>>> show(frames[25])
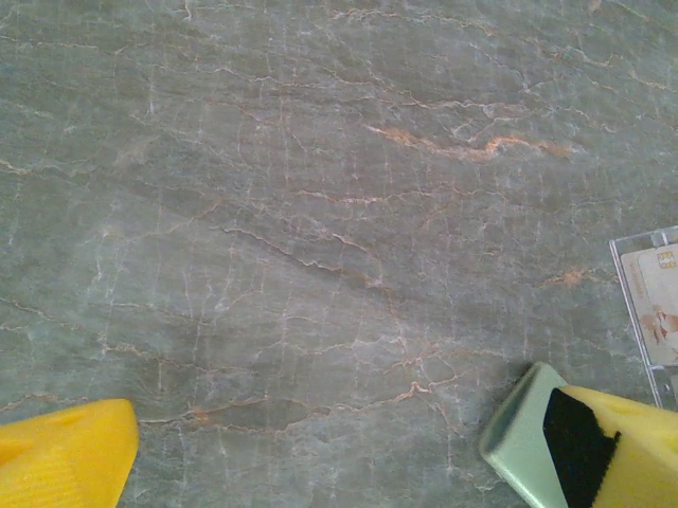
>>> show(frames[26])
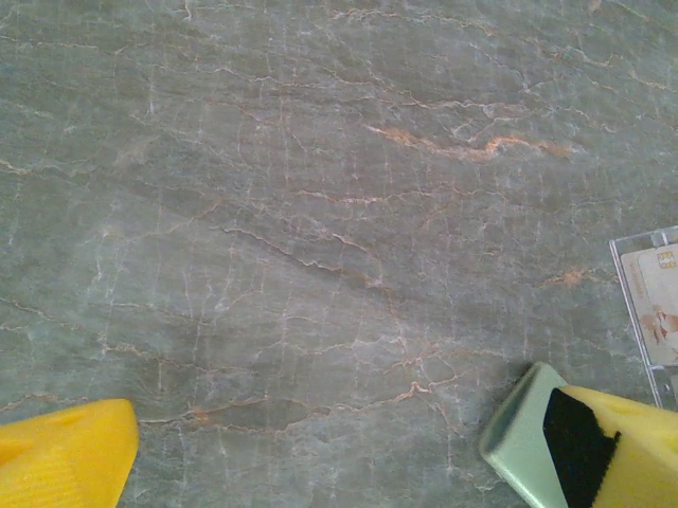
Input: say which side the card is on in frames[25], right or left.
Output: Right.
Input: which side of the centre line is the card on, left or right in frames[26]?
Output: Right.
